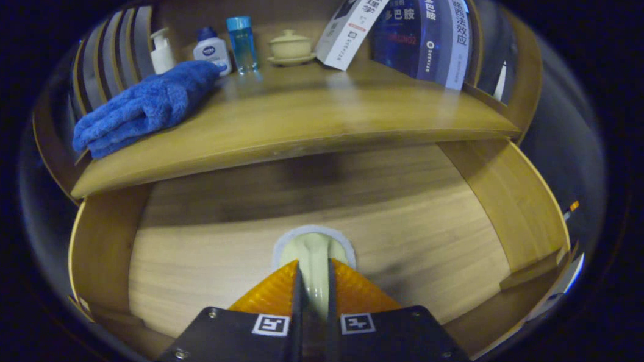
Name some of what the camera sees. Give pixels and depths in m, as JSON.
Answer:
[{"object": "open drawer", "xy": [227, 248], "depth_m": 0.178}]

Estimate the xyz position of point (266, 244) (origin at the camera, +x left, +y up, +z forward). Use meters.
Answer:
(0.054, -0.071, 0.182)

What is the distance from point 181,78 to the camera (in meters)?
0.128

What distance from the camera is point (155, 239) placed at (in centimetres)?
17.8

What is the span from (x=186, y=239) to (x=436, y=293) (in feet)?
0.895

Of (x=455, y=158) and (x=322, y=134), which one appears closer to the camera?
(x=322, y=134)

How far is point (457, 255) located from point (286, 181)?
0.220m

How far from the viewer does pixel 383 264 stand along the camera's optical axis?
0.164m

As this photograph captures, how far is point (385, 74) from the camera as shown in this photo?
231 millimetres

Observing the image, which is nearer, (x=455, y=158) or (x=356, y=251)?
(x=356, y=251)

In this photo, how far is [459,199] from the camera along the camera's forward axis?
213 millimetres

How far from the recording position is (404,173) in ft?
0.801

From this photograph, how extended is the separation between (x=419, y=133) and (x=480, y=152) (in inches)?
6.30

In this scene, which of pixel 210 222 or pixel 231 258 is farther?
pixel 210 222

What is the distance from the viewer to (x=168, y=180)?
250 millimetres

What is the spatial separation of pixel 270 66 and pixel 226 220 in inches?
11.84

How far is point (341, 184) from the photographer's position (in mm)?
233

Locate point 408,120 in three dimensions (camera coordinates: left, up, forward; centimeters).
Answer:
(-6.2, 5.0, 12.8)
